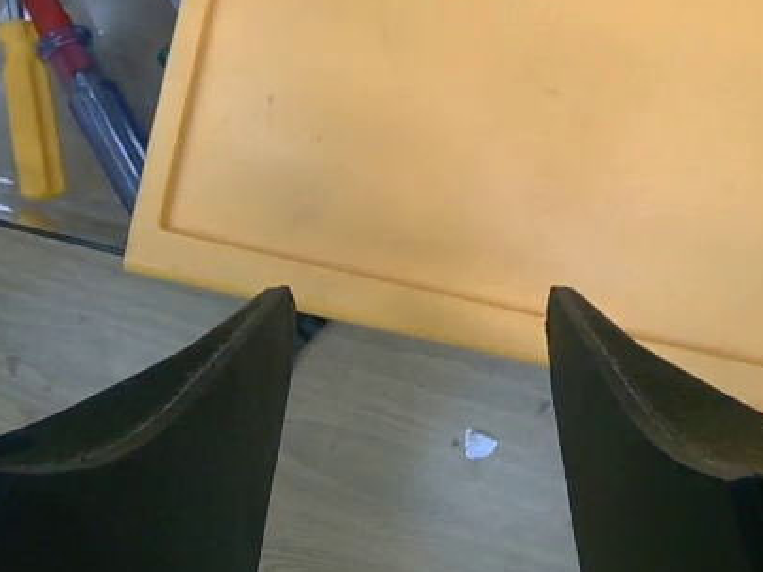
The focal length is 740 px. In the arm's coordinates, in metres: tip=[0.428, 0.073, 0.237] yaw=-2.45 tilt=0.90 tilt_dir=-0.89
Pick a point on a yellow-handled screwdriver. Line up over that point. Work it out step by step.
Yellow-handled screwdriver: at (25, 76)
Spot straight below the gripper: (426, 280)
Offset right in the image ≈ -0.149 m
Offset up in the image ≈ 0.074 m
Image right, in the arm's axes = (cos(yaw), sin(yaw)) = (cos(-2.45), sin(-2.45)) = (-0.770, -0.638)
Image up, in the arm's axes = (-sin(yaw), cos(yaw)) = (0.638, -0.770)
Move = offset right * image right + offset up * image up = -0.149 * (-0.770, -0.638) + 0.074 * (0.638, -0.770) = (0.162, 0.038) m
Goal = tip + move = (0.428, 0.073) + (0.162, 0.038) = (0.590, 0.111) m
Length of the move = sqrt(0.162^2 + 0.038^2) = 0.166 m
Already lined up (within 0.02 m)? 0.166 >= 0.02, so no
